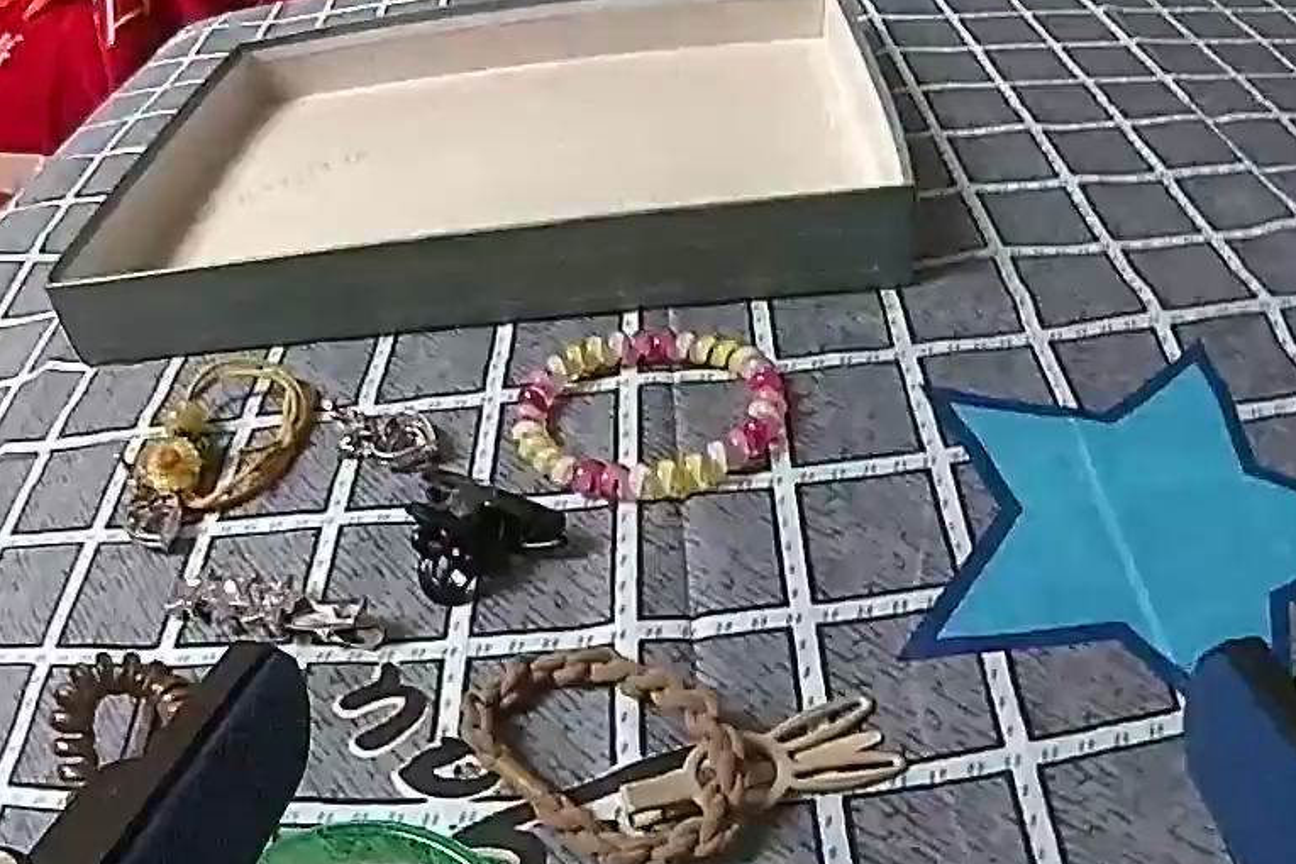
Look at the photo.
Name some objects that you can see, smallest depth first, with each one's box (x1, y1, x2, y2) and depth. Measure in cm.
1. brown coil hair tie: [47, 654, 190, 789], 20.8 cm
2. black hair claw clip: [410, 468, 566, 608], 23.2 cm
3. colorful beaded bracelet: [507, 330, 788, 503], 26.0 cm

